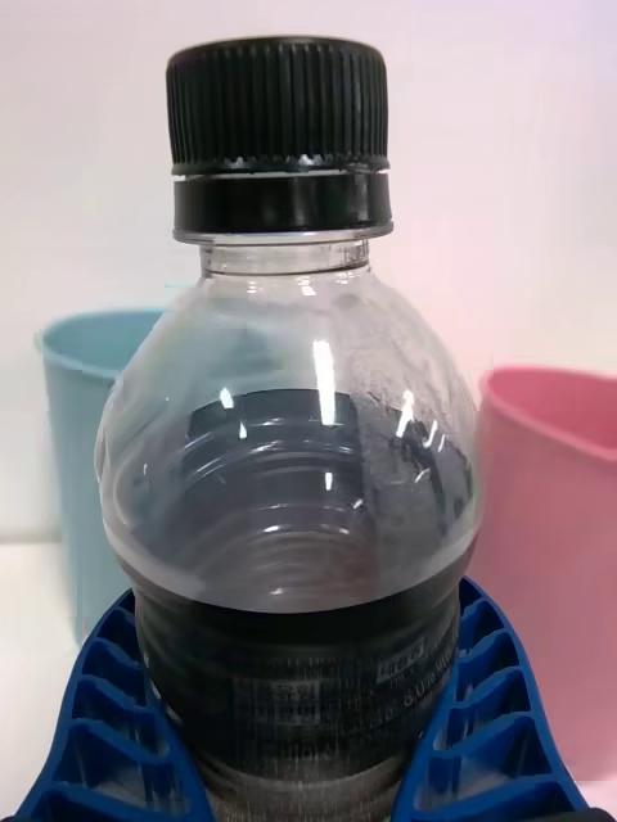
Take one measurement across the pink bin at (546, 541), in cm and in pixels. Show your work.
True size ≈ 21.4 cm
Edge pixels: (543, 369), (543, 698)
Apparent size = 698 − 369 = 329 px
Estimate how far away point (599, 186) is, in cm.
44.5
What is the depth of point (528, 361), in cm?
49.8
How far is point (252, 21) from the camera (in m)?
0.348
